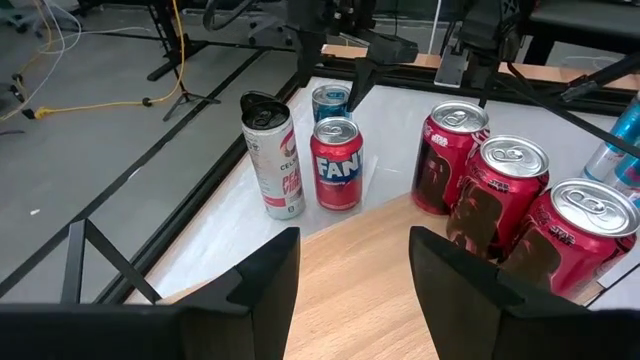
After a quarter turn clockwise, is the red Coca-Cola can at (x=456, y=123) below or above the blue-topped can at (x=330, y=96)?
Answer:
below
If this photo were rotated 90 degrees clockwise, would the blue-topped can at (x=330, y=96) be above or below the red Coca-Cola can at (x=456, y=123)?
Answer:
above
